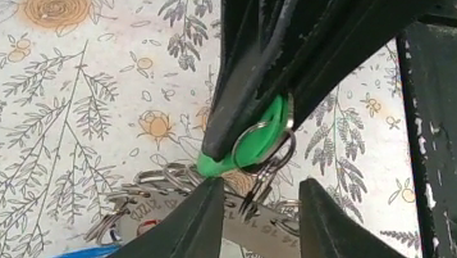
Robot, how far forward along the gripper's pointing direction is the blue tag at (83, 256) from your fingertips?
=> roughly 2 cm
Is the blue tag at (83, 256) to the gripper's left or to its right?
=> left
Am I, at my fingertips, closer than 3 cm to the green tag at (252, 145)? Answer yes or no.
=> yes
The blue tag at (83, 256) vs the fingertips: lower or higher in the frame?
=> lower
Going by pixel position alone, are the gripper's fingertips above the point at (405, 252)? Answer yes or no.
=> yes
